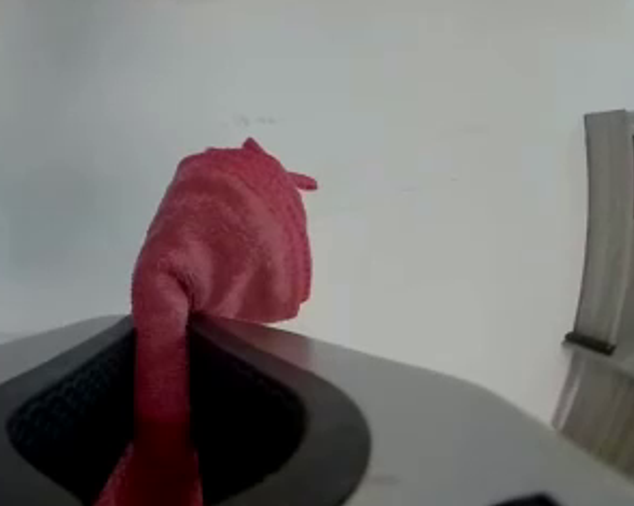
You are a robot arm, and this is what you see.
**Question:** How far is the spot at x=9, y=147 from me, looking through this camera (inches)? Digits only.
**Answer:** 12.0

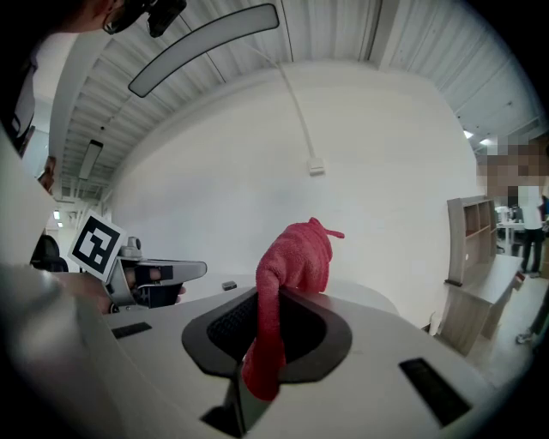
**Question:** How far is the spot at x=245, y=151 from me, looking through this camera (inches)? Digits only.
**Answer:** 31.2

